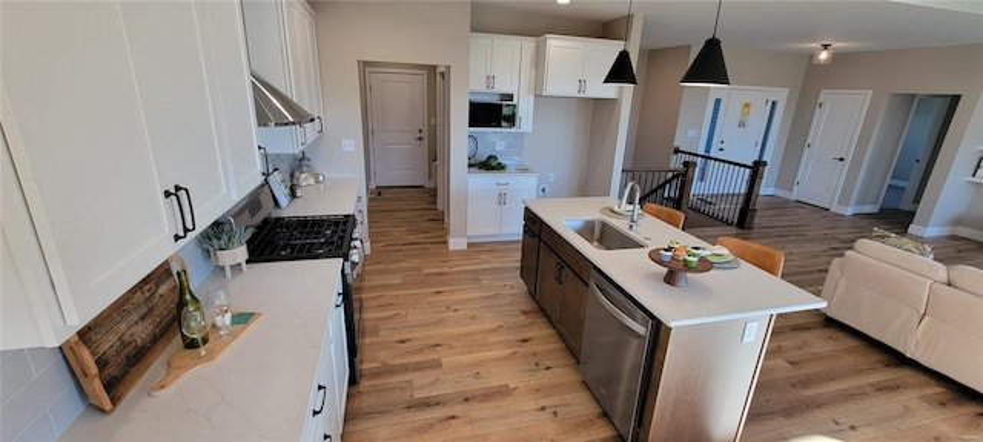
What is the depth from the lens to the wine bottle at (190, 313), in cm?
145.8
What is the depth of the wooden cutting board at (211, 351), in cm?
139.8
